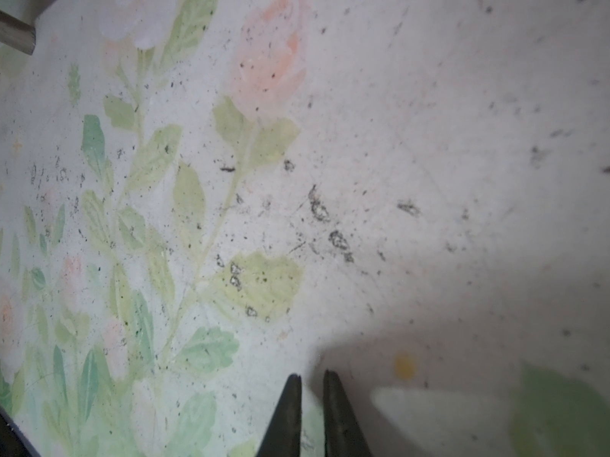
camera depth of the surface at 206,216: 13.3 cm
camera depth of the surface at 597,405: 5.9 cm
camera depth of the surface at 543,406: 6.4 cm
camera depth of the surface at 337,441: 6.1 cm
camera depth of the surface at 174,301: 14.4 cm
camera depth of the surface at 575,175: 6.4 cm
